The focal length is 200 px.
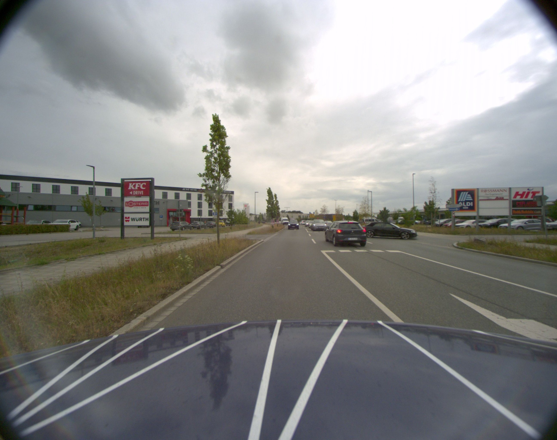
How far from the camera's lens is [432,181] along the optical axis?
78.8ft

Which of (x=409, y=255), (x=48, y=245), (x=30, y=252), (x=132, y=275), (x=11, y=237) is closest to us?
(x=132, y=275)

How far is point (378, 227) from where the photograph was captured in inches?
665

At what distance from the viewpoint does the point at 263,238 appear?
17519 mm

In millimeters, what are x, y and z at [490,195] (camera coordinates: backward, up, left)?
(-19563, 2665, -21074)

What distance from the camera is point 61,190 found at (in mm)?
60600

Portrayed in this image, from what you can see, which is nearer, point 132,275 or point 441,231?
point 132,275

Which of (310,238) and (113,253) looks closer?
(113,253)

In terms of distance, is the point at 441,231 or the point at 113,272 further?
the point at 441,231

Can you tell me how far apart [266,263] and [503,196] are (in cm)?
2598

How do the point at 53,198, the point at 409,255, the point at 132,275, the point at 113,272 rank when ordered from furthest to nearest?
the point at 53,198, the point at 409,255, the point at 113,272, the point at 132,275

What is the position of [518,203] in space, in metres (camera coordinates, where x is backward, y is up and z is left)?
(-19.33, 1.80, -23.59)

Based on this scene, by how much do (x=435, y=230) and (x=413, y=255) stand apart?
16489mm

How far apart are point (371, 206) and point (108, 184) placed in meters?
81.9

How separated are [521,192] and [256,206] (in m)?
35.0

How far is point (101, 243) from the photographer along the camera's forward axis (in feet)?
42.0

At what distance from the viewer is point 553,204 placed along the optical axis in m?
52.4

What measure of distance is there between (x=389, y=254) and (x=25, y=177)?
308ft

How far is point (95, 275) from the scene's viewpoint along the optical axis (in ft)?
19.0

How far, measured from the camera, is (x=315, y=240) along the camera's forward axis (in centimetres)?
1499

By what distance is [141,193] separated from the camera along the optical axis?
13.9 meters

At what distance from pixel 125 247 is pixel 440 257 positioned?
16.2 metres

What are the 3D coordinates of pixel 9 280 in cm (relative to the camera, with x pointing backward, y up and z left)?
(-527, -157, 728)
